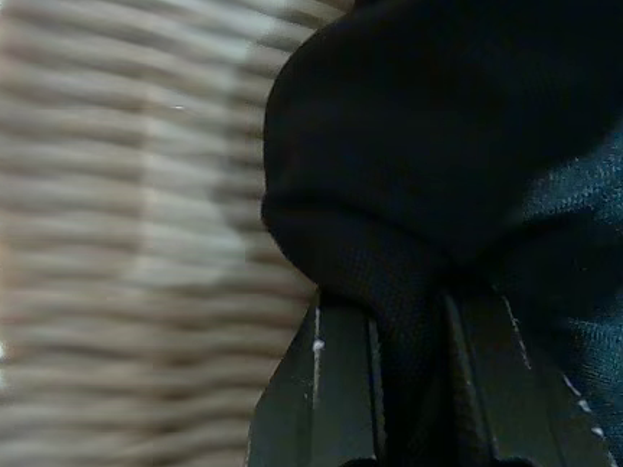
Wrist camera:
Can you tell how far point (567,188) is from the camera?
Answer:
About 9.1 cm
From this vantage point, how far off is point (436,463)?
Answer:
About 8.6 cm
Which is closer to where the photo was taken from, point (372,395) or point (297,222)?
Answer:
Point (372,395)
